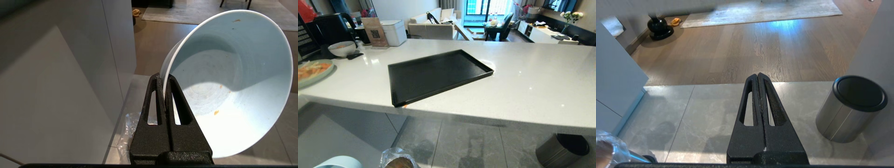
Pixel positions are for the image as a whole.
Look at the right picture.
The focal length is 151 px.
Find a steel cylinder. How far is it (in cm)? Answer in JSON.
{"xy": [849, 109], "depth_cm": 60.7}
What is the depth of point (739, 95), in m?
1.060
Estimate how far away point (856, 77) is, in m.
0.690
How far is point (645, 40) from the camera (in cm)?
179.1
